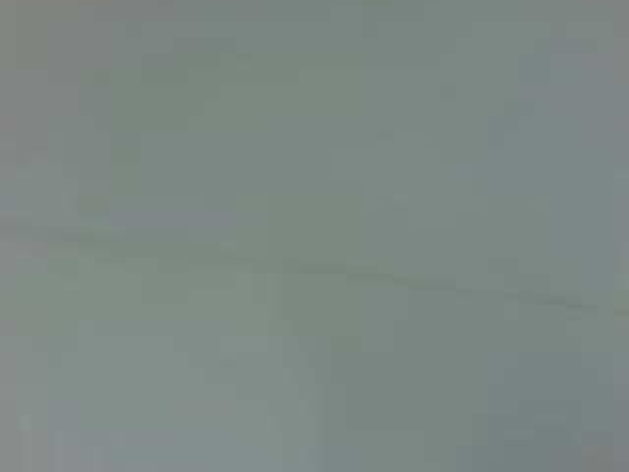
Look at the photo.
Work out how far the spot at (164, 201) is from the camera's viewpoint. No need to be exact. 34 cm.
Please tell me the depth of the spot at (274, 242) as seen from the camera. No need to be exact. 34 cm.
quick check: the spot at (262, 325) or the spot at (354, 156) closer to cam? The spot at (262, 325).
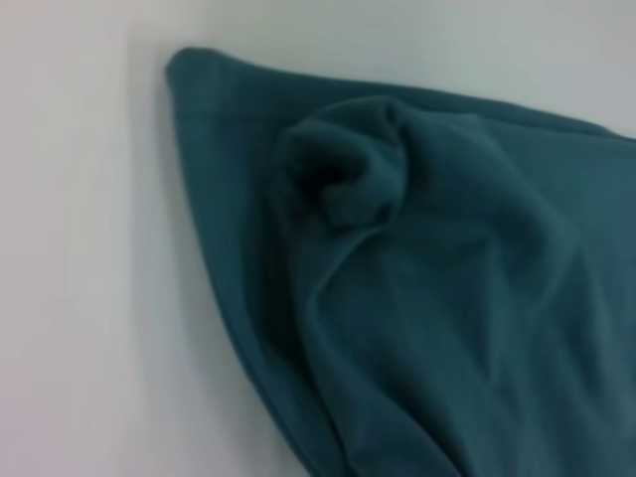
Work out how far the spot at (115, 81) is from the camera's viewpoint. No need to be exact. 19 cm.
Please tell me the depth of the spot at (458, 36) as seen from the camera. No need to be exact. 30 cm.
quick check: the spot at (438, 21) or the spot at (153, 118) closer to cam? The spot at (153, 118).
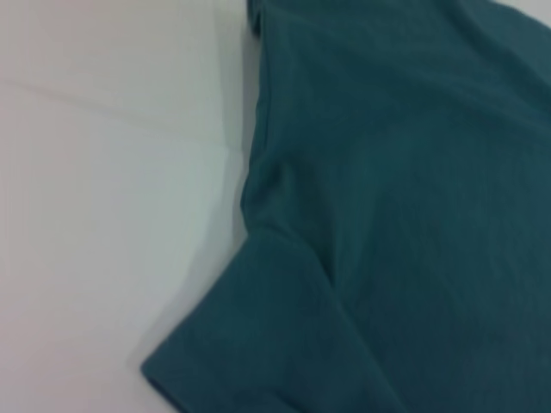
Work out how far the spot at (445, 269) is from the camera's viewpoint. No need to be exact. 29 cm.
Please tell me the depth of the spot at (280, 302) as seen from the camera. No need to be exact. 23 cm.
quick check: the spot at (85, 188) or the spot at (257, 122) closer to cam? The spot at (85, 188).
